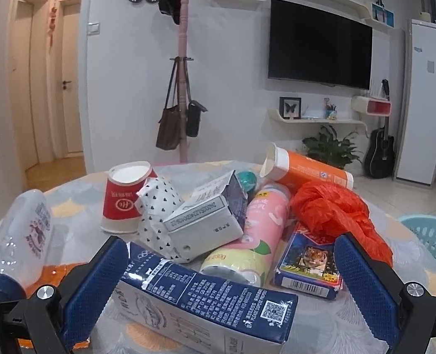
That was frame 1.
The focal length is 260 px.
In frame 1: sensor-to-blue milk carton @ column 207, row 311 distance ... 0.14 m.
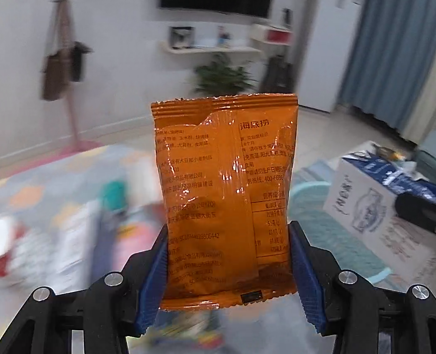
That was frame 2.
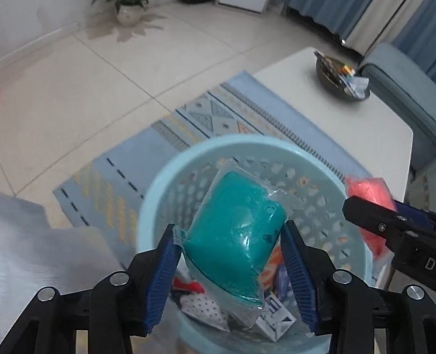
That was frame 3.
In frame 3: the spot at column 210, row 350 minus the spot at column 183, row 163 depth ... -0.09 m.
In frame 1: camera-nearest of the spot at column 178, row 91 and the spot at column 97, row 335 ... The spot at column 97, row 335.
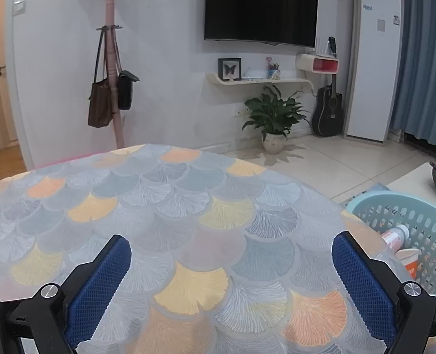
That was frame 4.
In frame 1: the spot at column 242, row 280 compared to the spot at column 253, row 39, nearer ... The spot at column 242, row 280.
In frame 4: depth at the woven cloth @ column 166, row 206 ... 0.27 m.
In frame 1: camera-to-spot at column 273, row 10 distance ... 1.56 m.
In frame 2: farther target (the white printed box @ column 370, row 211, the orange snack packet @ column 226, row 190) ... The white printed box.
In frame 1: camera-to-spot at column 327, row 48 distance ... 1.76 m.
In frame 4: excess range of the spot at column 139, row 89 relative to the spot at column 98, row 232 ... 1.35 m.
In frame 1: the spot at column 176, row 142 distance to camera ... 1.53 m.
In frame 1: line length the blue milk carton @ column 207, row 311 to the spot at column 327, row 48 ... 2.16 m.
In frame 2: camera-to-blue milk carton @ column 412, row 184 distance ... 0.14 m.
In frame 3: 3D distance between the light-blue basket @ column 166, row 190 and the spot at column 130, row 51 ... 1.43 m.
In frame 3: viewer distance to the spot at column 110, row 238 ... 0.45 m.
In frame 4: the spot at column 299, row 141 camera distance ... 2.32 m.
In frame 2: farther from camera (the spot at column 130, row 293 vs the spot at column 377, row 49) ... The spot at column 377, row 49.
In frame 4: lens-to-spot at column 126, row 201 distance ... 0.27 m.
